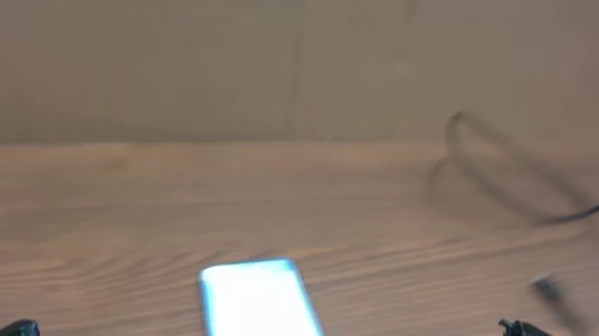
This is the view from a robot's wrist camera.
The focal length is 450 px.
From the camera's point of view, is point (462, 294) or point (345, 8) farther away? Return JSON.

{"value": "point (345, 8)"}

How far from the camera would you say point (54, 3) is in millimetres? Return JSON.

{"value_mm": 506}

Report the depth value at point (274, 206). Use millimetres. Return JSON.

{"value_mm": 479}

